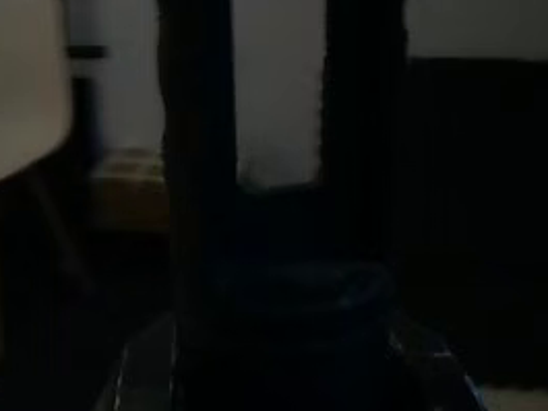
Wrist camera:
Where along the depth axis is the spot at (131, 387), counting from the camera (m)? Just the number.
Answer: 0.082
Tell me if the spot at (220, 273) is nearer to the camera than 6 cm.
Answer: Nope.
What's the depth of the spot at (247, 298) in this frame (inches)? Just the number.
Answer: 3.0
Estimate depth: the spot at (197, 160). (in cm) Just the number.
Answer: 7.5
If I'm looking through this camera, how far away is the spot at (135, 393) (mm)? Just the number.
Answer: 81
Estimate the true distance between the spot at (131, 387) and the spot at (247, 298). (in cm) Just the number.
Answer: 1.6
